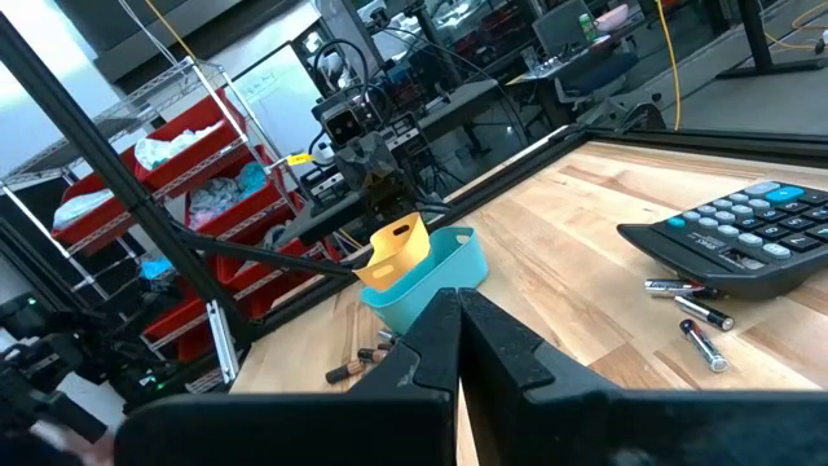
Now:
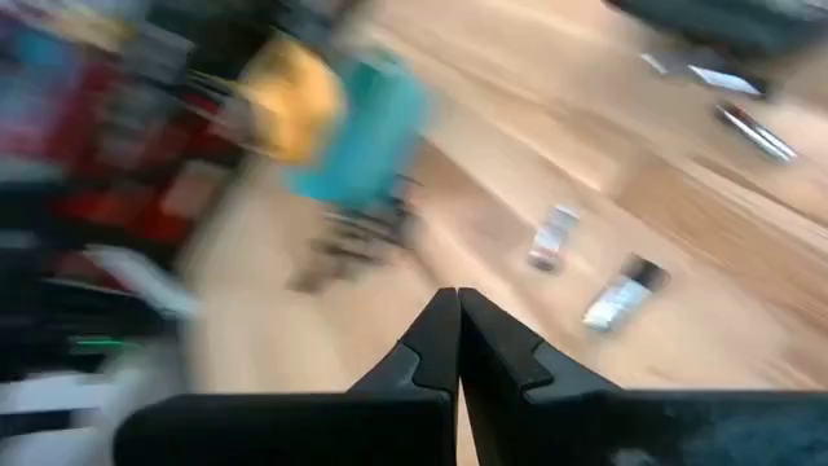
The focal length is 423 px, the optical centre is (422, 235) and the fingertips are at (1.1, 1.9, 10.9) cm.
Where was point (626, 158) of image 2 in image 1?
[611, 344]
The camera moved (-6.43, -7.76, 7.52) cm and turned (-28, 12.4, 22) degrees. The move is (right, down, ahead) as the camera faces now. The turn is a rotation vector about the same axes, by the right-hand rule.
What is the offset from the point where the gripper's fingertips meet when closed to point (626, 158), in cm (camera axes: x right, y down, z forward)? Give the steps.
Match in image 1: (611, 344)
Lens distortion: small
Without the rotation = (611, 344) rotated by (28, -12.4, -22) degrees = (500, 78)
Shift in x = 500 - 626 = -126 px
Pixels from centre = 500 - 422 = 78 px
Depth = (focal length * move right - pixels from centre * move ahead) / shift = (423 * (-6.43) - 78 * 7.52) / (-126) = (-2719.89 - 586.56) / (-126) = -3306.45 / (-126) = 26.2 cm
Right of the camera = (x - centre x) * depth / focal length = (626 - 422) * 26.2 / 423 = 12.6 cm
Down from the camera = (y - centre y) * depth / focal length = (158 - 235) * 26.2 / 423 = -4.8 cm
Offset = (right, down, depth) - fingertips = (12.6, -4.8, 26.2) - (1.1, 1.9, 10.9) = (11.5, -6.7, 15.3) cm
Would the fingertips close on that exact spot? no
